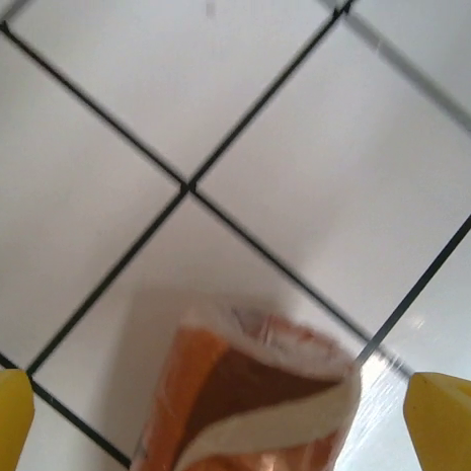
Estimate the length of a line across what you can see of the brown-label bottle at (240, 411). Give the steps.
True span ≈ 5.1 cm
Edge pixels: (157, 385), (342, 445)
Apparent span = √((342 - 157)² + (445 - 385)²) = 194 px
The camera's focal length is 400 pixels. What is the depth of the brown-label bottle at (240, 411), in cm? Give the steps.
Depth = focal length × true span / apparent span = 400 × 5.1 / 194 = 10.5 cm
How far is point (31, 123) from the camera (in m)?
0.159
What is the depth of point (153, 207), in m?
0.161
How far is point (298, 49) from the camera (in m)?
0.167
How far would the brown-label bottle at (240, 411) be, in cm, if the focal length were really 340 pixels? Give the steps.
Depth = focal length × true span / apparent span = 340 × 5.1 / 194 = 8.9 cm
